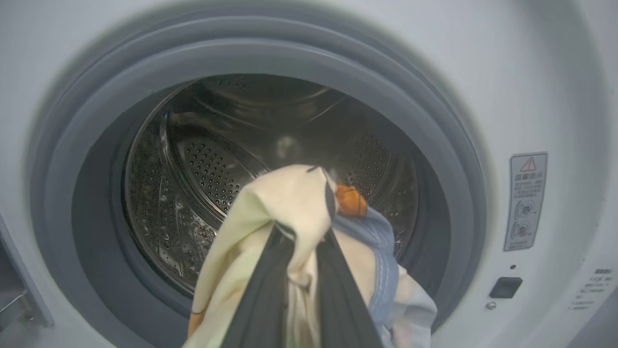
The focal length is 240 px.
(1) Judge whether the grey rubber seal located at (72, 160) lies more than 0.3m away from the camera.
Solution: No
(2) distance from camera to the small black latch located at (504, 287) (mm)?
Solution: ~195mm
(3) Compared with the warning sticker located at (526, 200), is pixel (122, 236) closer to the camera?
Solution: No
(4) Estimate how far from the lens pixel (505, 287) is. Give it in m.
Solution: ~0.195m
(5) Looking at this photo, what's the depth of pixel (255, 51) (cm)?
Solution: ~11.1cm
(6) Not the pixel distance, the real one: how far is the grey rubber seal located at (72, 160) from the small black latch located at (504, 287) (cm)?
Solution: ~32.8cm
